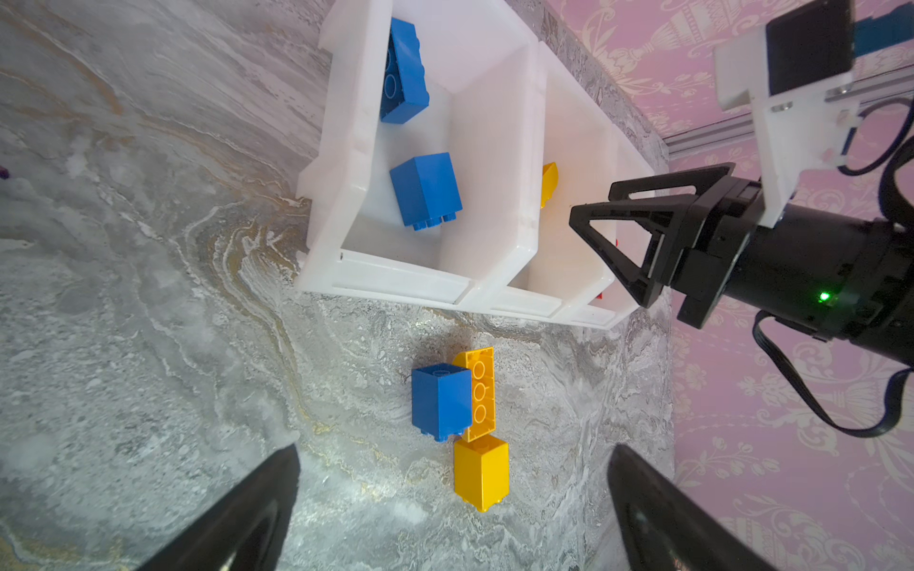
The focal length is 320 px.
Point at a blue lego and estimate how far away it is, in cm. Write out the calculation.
Location: (442, 417)
Edge pixels: (412, 403), (471, 402)
Size in the image = sqrt((471 - 412)^2 + (403 - 402)^2) = 59 px
Actual size ≈ 4.2 cm
Distance from the camera = focal length * actual size / size in the image = 320 * 4.2 / 59 = 22.8 cm
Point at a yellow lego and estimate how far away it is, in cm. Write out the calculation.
Location: (480, 457)
Edge pixels: (455, 473), (509, 473)
Size in the image = 509 - 455 = 54 px
Actual size ≈ 4.3 cm
Distance from the camera = focal length * actual size / size in the image = 320 * 4.3 / 54 = 25.5 cm
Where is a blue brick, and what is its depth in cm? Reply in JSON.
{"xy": [404, 98], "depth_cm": 20.2}
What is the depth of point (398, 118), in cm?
22.3
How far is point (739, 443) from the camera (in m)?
0.636
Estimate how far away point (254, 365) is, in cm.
17.2
